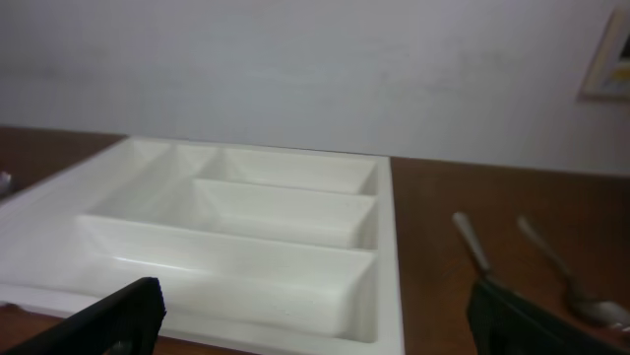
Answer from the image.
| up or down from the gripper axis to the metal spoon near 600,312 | down |
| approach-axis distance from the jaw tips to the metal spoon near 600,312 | 0.15m |
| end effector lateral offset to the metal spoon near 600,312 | 0.27m to the right |
